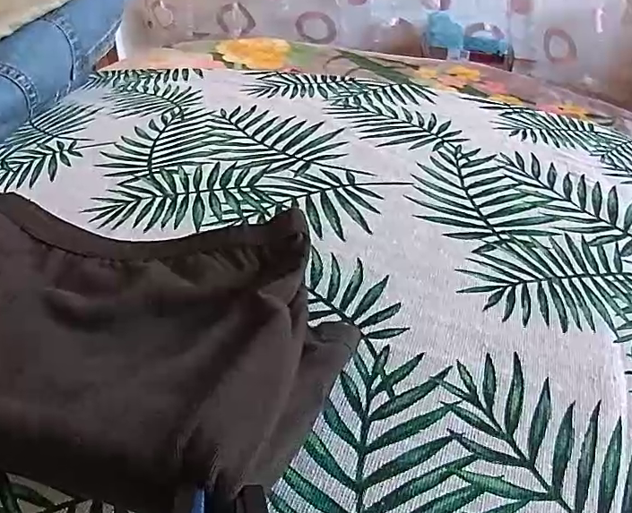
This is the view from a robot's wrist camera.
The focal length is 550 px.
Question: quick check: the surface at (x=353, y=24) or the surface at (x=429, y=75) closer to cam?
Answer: Of the surface at (x=353, y=24) and the surface at (x=429, y=75), the shallower in depth is the surface at (x=429, y=75).

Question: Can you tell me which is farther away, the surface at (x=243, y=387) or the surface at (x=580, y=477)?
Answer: Of the surface at (x=243, y=387) and the surface at (x=580, y=477), the camera is farther from the surface at (x=580, y=477).

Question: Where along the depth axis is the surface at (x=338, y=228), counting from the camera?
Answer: The z-distance from the camera to the surface at (x=338, y=228) is 27.9 cm.

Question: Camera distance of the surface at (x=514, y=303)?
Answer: From the viewpoint of this photo, the surface at (x=514, y=303) is 23.8 cm away.

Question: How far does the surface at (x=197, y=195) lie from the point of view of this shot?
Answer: From the lens, the surface at (x=197, y=195) is about 30.7 cm away.

